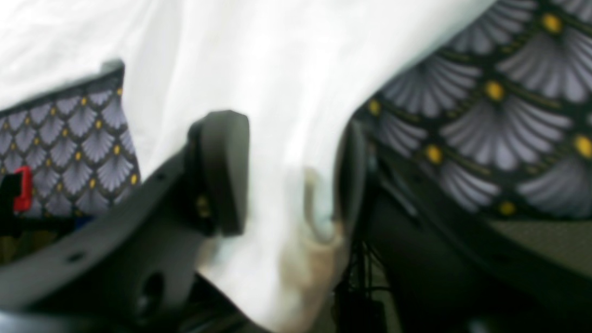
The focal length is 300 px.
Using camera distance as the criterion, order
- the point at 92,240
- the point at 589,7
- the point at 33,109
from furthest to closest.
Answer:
the point at 33,109
the point at 589,7
the point at 92,240

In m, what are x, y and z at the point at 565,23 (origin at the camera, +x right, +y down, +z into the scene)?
(0.078, -0.042, 0.085)

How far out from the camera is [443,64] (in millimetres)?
96

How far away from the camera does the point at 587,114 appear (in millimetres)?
81

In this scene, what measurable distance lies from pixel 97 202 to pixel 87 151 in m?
0.045

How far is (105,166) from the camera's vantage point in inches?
8.09

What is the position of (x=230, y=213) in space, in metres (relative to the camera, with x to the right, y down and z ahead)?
(-0.020, 0.014, 0.091)

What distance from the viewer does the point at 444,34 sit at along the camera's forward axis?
0.091 metres

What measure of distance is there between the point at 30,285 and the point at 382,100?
0.097m

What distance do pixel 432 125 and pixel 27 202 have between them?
1.031 ft

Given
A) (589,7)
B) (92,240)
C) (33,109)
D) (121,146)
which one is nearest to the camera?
(92,240)

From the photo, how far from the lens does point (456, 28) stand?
0.297 ft

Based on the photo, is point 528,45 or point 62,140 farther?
point 62,140

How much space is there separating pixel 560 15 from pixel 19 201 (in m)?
0.365

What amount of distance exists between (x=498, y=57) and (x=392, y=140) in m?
0.040

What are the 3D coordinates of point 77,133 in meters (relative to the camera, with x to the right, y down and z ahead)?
(-0.172, -0.026, 0.229)

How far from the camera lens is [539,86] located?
0.282 ft

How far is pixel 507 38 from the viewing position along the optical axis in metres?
0.090

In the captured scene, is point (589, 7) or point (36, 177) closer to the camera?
point (589, 7)

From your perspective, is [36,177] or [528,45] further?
[36,177]

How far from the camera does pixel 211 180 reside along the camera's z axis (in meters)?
0.085

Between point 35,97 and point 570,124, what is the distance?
1.186ft

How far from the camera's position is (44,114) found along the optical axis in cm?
25.6
